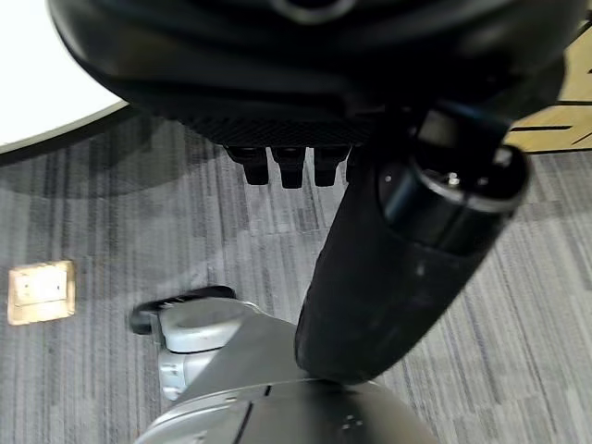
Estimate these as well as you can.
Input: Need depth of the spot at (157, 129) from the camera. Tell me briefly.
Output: From the viewpoint of this photo, the spot at (157, 129) is 27.6 inches away.
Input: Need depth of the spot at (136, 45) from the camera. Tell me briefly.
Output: From the viewpoint of this photo, the spot at (136, 45) is 1.8 inches away.
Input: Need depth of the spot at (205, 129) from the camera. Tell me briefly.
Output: From the viewpoint of this photo, the spot at (205, 129) is 2.7 inches away.
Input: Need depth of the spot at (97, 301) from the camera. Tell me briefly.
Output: From the viewpoint of this photo, the spot at (97, 301) is 22.7 inches away.
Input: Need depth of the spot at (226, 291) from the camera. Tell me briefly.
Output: From the viewpoint of this photo, the spot at (226, 291) is 24.1 inches away.
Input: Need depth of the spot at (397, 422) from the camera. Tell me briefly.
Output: From the viewpoint of this photo, the spot at (397, 422) is 3.7 inches away.
